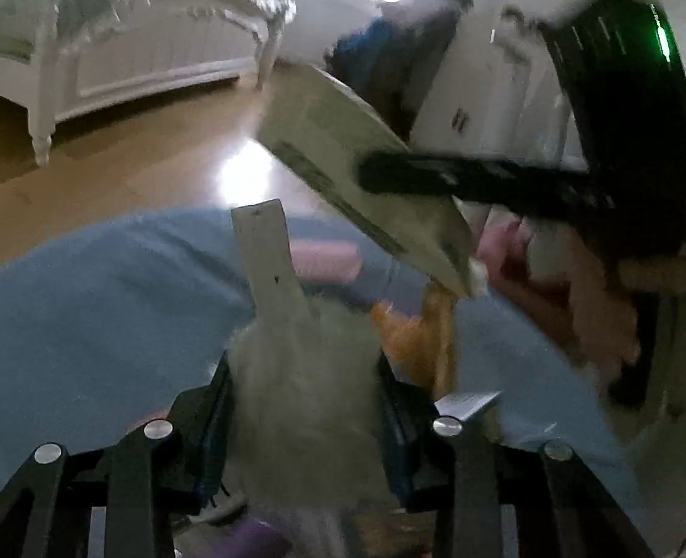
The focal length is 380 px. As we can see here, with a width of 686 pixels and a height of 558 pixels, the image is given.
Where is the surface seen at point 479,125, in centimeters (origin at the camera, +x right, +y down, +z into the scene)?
(91.2, -98.0, 221.1)

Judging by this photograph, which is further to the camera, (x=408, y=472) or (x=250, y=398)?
(x=250, y=398)

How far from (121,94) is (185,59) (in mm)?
457

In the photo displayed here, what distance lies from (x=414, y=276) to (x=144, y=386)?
233 millimetres

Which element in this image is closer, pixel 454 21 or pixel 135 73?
pixel 135 73

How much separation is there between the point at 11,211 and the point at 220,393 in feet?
4.092

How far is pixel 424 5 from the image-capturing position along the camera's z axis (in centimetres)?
212.8

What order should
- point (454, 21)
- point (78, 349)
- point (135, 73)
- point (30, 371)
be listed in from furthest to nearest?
point (454, 21) → point (135, 73) → point (78, 349) → point (30, 371)

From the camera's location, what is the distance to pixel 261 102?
2.208 metres

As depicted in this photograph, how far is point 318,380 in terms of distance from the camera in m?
0.100

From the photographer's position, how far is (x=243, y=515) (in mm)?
145

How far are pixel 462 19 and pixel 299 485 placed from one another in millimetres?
2913

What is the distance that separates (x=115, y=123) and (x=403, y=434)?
184.3 centimetres

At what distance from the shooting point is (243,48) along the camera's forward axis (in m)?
2.019

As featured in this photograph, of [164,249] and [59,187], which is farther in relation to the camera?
[59,187]

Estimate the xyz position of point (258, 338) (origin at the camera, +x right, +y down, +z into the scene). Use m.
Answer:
(-0.024, 0.017, 0.107)

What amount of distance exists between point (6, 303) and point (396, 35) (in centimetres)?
274.4

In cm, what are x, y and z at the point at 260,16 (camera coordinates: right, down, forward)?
(-48.0, -165.3, 192.8)

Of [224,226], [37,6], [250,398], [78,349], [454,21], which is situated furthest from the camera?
[454,21]

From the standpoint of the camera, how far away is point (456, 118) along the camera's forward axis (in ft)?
7.674

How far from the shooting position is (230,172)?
1440 mm

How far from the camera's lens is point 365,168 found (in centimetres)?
14.7

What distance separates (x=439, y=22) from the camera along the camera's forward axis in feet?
7.162
